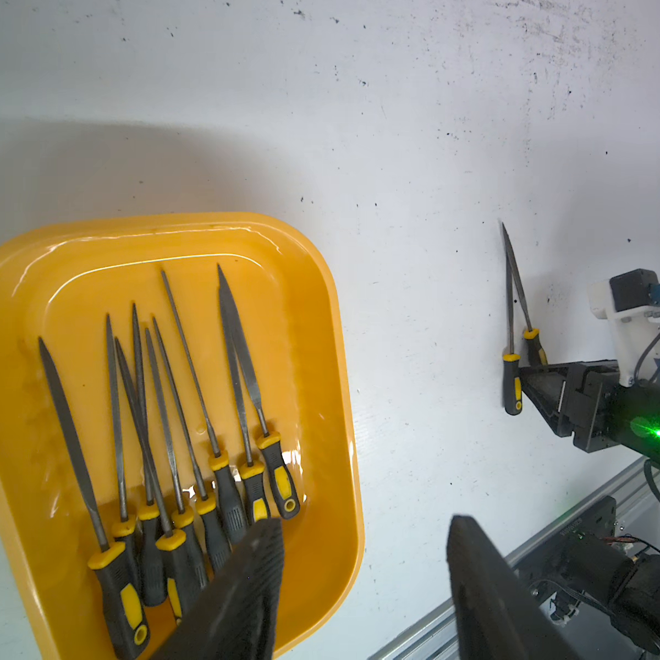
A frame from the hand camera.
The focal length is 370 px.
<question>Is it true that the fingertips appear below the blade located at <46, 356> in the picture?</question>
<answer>Yes.</answer>
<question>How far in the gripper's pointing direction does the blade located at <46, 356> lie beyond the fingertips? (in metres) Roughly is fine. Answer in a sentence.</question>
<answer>In the gripper's forward direction, the gap from the tips to the blade located at <46, 356> measures 0.11 metres.</answer>
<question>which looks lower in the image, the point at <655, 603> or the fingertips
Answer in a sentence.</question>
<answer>In the image, the point at <655, 603> appears lower than the fingertips.</answer>
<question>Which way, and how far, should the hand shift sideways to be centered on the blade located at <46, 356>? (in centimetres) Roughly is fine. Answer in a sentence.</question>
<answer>In the left-right direction, the blade located at <46, 356> is displaced from the claw by 17 centimetres left.</answer>
